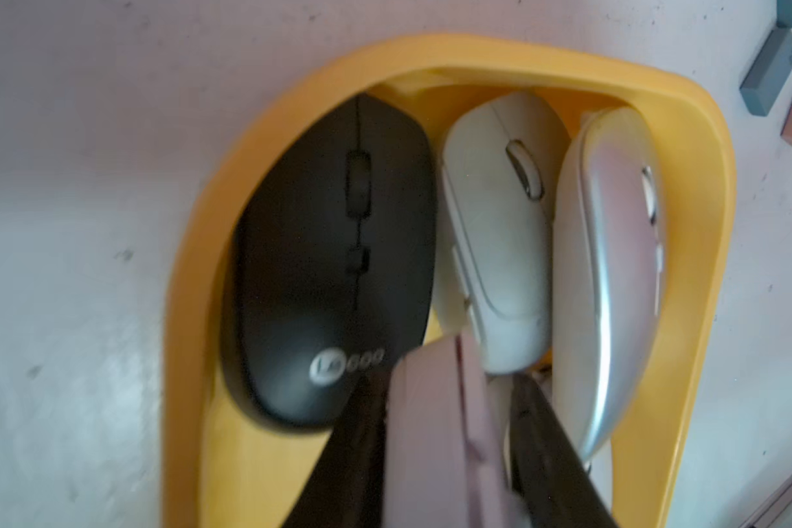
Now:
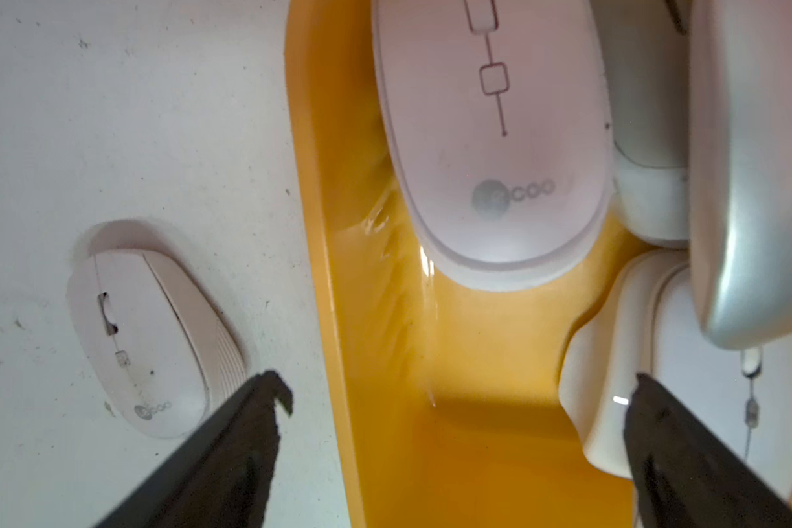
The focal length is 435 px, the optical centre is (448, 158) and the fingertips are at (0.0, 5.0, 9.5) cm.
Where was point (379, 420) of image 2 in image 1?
out of view
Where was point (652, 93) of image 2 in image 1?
[515, 256]
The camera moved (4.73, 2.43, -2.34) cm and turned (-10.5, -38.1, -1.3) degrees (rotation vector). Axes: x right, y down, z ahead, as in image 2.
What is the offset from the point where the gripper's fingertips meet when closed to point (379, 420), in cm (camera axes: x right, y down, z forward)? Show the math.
In image 1: out of view, so can't triangulate
Estimated depth ≈ 16.3 cm
Right of the camera ≈ -2.6 cm
Down from the camera ≈ 9.2 cm
From the fingertips = (right, down, depth) − fingertips = (-2.6, 9.2, 16.3) − (0.0, 5.0, 9.5) = (-2.6, 4.2, 6.8) cm
Between the fingers? no
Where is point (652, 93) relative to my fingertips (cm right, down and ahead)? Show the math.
In image 1: (515, 256)
Lens distortion: small
Without the rotation = (515, 256) rotated by (10.5, 38.1, 1.3) degrees = (900, 202)
Shift in x = 900 − 652 = 248 px
Pixels from centre = 900 − 448 = 452 px
Depth = (focal length × move right − pixels from centre × move ahead) ÷ shift = (435 × 4.73 − 452 × (-2.34)) ÷ 248 = (2057.55 − (-1057.68)) ÷ 248 = 3115.23 ÷ 248 = 12.6 cm
Right of the camera = (x − centre x) × depth ÷ focal length = (652 − 448) × 12.6 ÷ 435 = 5.9 cm
Down from the camera = (y − centre y) × depth ÷ focal length = (93 − 158) × 12.6 ÷ 435 = -1.9 cm
From the fingertips = (right, down, depth) − fingertips = (5.9, -1.9, 12.6) − (0.0, 5.0, 9.5) = (5.9, -6.9, 3.1) cm
Between the fingers? no
